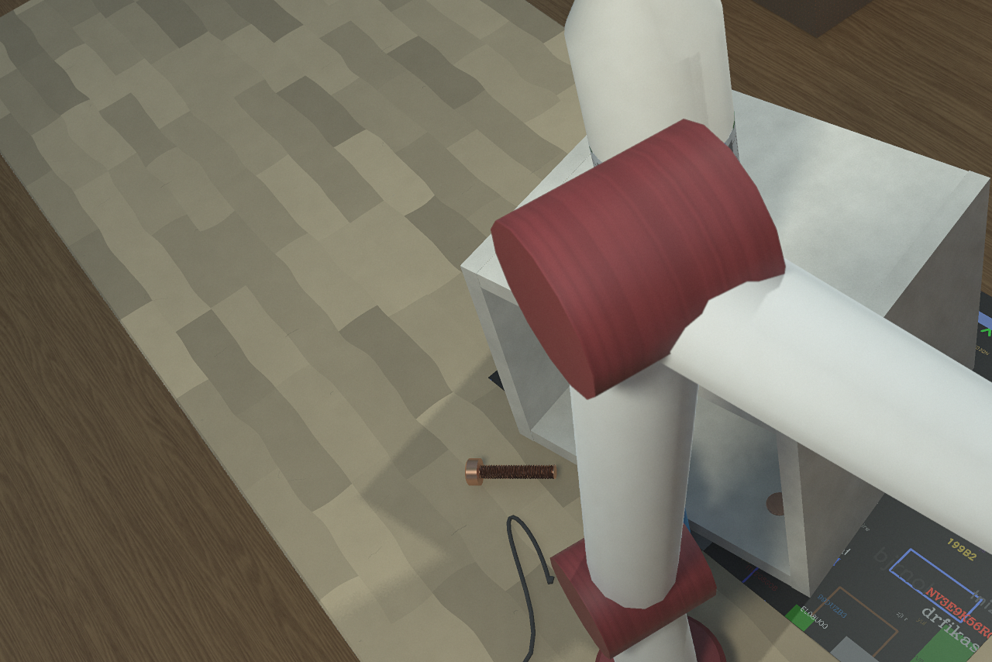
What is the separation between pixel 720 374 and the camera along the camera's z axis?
468 millimetres

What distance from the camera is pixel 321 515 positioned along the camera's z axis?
113.4cm

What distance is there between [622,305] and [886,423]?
105 mm

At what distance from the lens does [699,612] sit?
39.48 inches

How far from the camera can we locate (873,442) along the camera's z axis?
47.0cm

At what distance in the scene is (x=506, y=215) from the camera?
0.467m

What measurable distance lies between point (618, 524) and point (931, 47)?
5.933 feet

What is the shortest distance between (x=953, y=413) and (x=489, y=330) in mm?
583

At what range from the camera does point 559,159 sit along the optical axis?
4.416 ft

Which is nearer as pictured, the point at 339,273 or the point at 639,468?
the point at 639,468

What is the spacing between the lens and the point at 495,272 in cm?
96.8

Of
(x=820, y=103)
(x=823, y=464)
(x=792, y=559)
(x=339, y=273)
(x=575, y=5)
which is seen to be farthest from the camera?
(x=820, y=103)

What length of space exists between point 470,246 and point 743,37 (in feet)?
4.089

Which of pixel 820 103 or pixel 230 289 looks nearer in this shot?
pixel 230 289

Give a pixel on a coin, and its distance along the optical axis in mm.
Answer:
(775, 504), 1025 mm

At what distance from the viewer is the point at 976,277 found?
3.248 feet

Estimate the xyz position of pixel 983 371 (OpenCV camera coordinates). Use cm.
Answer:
(39.2, 3.3, 108.0)

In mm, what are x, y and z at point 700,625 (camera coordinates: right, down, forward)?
(147, 210, 960)
